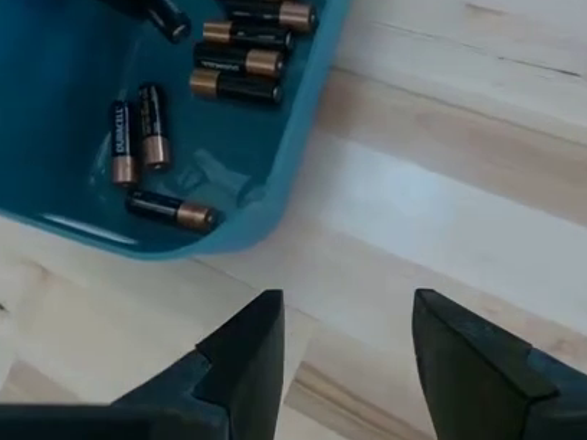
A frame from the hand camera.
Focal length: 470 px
Distance from camera to the point at 76,36 minus distance to the point at 220,348: what is it?
It's 175 mm farther away.
Which lies at the greater depth: the point at 302,340 or the point at 133,81?
The point at 133,81 sits farther back.
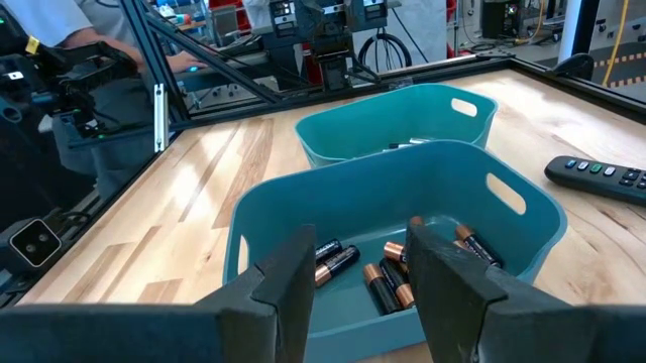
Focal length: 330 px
Distance from camera to the point at 41,274 minus distance to the point at 331,228: what is it?
It's 51 mm farther away.
Which lies at the greater depth: the point at 172,236 or the point at 222,106?
The point at 222,106 sits farther back.
